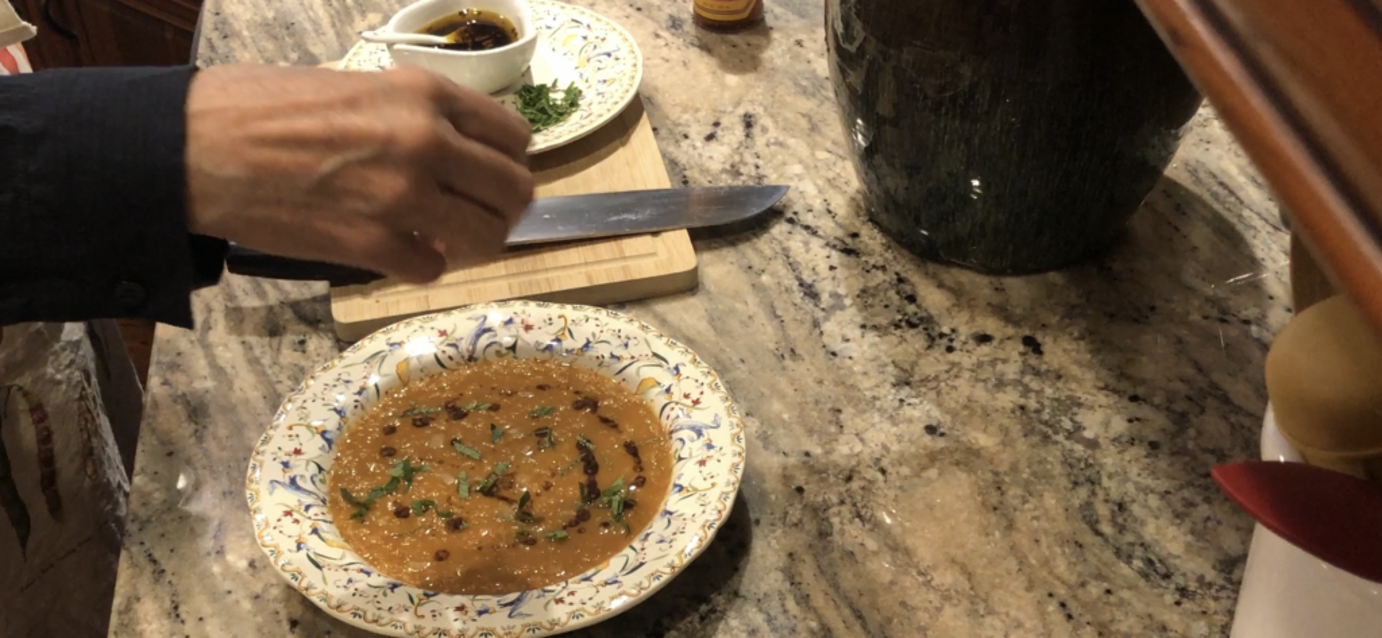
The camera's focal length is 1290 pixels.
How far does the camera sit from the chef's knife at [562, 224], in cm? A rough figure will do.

71

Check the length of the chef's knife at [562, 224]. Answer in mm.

310

